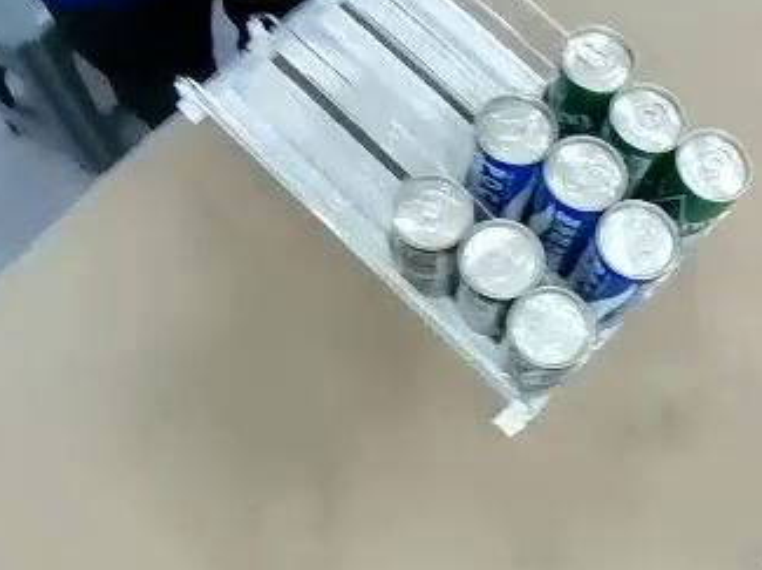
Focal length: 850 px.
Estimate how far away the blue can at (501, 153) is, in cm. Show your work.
Physical size: about 4.2 cm
Edges: (476, 145), (540, 167)
Size in pixels = sqrt((540 - 476)^2 + (167 - 145)^2) = 68 px
Depth = focal length * physical size / size in pixels = 850 * 4.2 / 68 = 52.5 cm
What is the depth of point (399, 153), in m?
0.647
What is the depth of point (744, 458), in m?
0.639
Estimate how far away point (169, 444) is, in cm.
60.8
